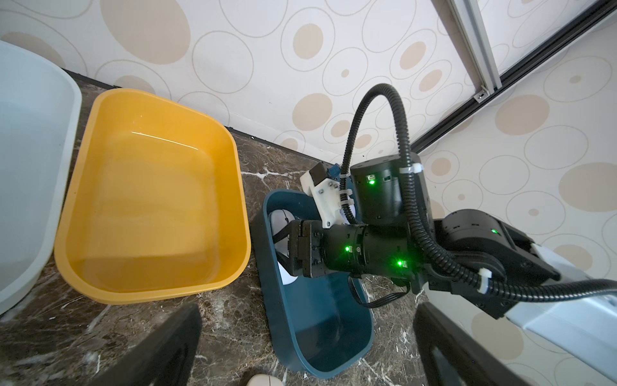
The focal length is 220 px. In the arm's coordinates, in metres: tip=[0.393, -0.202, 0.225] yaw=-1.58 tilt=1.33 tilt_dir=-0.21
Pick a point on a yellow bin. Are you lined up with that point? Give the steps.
Yellow bin: at (153, 239)
Spot straight below the gripper: (170, 376)
Error right in the picture ~ -0.070 m
Error up in the picture ~ 0.115 m
Picture right, in the arm's axes = (cos(yaw), sin(yaw)) = (cos(-1.58), sin(-1.58)) = (-0.009, -1.000)
Picture up, in the arm's axes = (-sin(yaw), cos(yaw)) = (1.000, -0.009)
Move = error right * picture right + error up * picture up = -0.070 * (-0.009, -1.000) + 0.115 * (1.000, -0.009) = (0.116, 0.069) m
Goal = tip + move = (0.393, -0.202) + (0.116, 0.069) = (0.509, -0.133) m
Distance to move = sqrt(0.116**2 + 0.069**2) = 0.135 m
Lined up (within 0.02 m)? 0.135 >= 0.02, so no
